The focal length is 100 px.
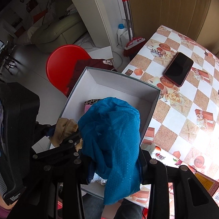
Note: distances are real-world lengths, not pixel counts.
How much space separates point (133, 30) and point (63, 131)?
34.92 inches

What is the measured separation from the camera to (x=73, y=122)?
0.601 feet

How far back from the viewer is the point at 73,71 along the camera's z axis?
666mm

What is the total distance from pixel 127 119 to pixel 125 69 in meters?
0.300

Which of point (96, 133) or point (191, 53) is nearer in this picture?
point (96, 133)

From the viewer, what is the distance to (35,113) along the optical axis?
0.188 ft

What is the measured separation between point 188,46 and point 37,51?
247.5cm

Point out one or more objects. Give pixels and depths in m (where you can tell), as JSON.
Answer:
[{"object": "red carton", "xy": [216, 190]}, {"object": "tissue pack", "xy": [165, 158], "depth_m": 0.198}, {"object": "checkered table", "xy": [199, 94], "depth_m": 0.264}, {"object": "blue cloth", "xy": [113, 134], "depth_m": 0.081}, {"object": "dark phone", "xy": [179, 68], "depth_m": 0.293}]

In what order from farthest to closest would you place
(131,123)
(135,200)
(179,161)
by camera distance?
(135,200), (179,161), (131,123)

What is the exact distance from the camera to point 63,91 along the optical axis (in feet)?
2.236

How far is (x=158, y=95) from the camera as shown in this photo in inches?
8.17

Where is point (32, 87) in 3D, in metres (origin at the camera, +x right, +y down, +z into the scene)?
(-1.229, -0.366, 1.289)

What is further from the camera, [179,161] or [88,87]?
[88,87]

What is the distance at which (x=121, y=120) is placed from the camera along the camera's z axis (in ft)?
0.286

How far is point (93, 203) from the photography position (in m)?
0.289

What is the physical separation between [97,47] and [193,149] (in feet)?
4.425

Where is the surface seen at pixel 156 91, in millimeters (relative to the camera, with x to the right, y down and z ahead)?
(109, -43, 221)

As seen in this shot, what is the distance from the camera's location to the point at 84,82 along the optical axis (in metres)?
0.291
